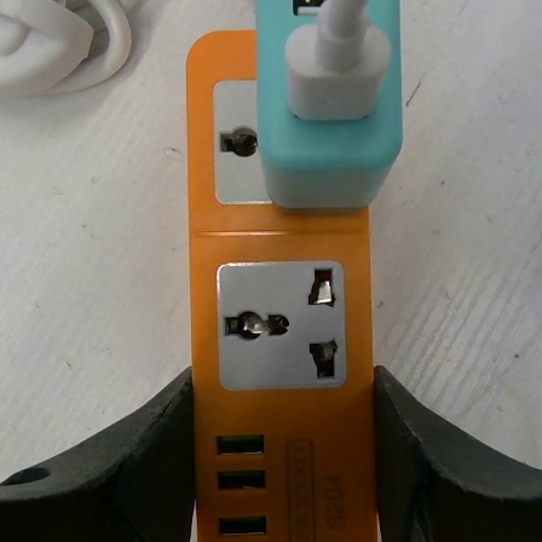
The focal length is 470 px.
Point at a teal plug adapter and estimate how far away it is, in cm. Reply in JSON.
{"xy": [322, 163], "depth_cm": 8.7}
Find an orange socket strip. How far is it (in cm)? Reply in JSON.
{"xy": [300, 520], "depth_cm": 12.3}
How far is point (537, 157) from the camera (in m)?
0.16
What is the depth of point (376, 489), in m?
0.12
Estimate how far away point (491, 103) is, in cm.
15.6
